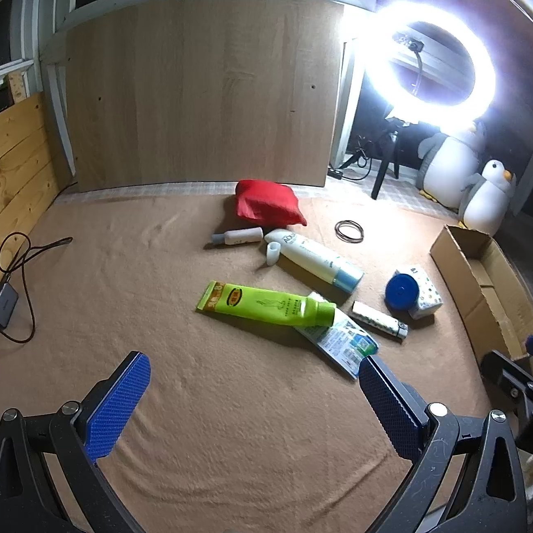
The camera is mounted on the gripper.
[request] Poking the red pouch so it drifts away from the blue disc: right or left side, as the camera sees it?
[reply] Right
[request] If an object sitting exactly at the photo's centre swapped places with the blue disc, which way would the blue disc move, left or right?
[reply] Left
